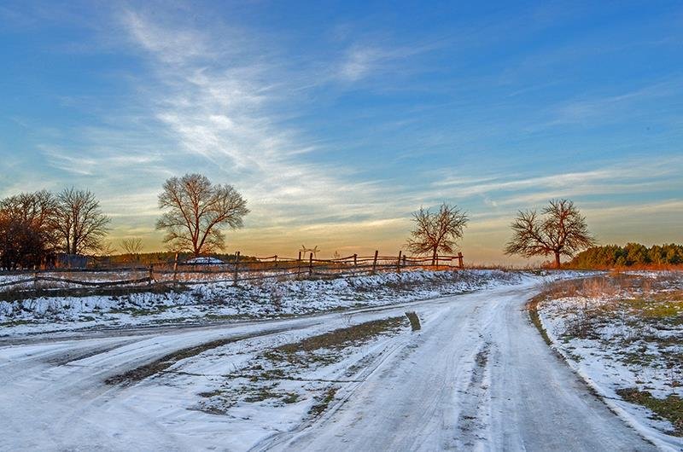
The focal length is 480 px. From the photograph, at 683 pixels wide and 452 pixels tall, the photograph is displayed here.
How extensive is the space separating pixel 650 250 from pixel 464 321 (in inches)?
2673

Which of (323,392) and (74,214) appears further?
(74,214)

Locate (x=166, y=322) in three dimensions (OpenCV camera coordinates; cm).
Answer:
(-599, 332, 1639)

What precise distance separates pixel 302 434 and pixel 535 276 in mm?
43666

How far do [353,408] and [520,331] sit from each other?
350 inches

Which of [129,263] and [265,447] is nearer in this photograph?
[265,447]

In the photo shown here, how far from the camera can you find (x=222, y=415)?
20.4ft

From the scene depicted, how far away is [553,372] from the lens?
893 centimetres

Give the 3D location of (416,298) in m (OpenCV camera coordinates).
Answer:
(4.16, 4.02, 26.59)

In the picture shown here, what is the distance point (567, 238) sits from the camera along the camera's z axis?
60.3 m

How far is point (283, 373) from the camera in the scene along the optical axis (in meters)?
8.73

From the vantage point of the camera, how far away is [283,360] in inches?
386

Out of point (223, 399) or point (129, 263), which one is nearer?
point (223, 399)

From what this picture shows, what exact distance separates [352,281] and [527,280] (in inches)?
813

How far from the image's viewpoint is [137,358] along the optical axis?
9961 millimetres

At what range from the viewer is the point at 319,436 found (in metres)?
5.45

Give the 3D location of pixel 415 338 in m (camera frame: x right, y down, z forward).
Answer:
(1.94, 2.95, 12.55)

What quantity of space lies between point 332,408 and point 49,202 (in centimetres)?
6070

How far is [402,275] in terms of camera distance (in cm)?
3322

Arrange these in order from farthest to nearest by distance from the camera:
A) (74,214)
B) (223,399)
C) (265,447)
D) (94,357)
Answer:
(74,214)
(94,357)
(223,399)
(265,447)

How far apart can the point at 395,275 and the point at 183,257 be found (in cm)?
2892

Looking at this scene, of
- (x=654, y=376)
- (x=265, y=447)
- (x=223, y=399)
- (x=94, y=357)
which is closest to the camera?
(x=265, y=447)

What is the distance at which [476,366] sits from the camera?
30.5 ft
